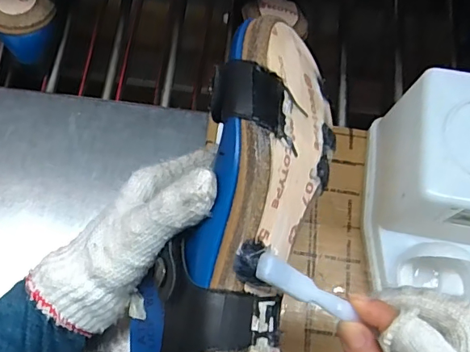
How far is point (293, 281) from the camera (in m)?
0.225
